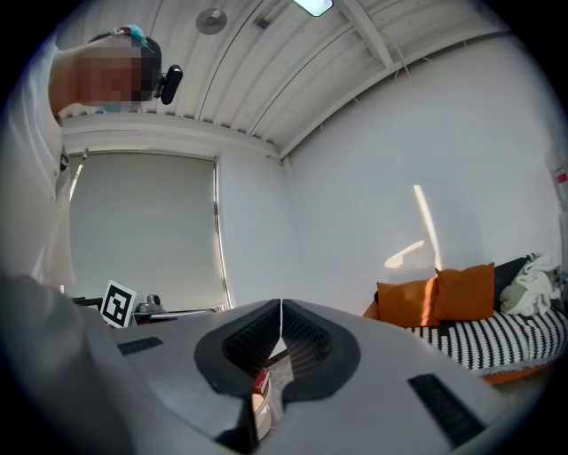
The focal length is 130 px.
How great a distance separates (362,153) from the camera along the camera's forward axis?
3.838ft

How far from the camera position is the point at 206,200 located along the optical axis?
1.335m

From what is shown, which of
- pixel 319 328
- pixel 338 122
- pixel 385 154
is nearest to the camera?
pixel 319 328

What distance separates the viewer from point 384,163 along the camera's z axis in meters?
1.019

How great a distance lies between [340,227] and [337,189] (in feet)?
1.407

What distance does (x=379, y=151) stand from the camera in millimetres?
1041

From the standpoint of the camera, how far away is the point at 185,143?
116.6 centimetres

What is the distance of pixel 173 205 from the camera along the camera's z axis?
1116mm

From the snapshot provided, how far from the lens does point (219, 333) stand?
2.15 inches

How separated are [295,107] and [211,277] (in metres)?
2.128

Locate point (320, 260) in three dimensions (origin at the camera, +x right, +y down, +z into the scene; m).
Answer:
(0.443, 0.374, 1.565)

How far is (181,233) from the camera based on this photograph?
1122mm

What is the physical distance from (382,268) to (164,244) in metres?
2.035

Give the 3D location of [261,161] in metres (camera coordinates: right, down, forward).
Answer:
(-0.318, -0.960, 1.742)

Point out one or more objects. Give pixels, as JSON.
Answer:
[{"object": "sofa", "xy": [465, 297]}]

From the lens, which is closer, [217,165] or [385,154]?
[385,154]

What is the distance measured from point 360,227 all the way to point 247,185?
1.338 meters

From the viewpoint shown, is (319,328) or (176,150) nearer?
(319,328)
